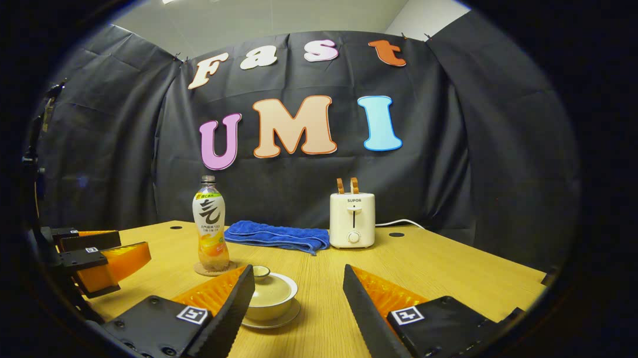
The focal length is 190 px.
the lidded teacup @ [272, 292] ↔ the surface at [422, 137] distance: 86.0 centimetres.
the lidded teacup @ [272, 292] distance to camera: 17.1 centimetres.
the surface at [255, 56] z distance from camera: 98.4 centimetres.
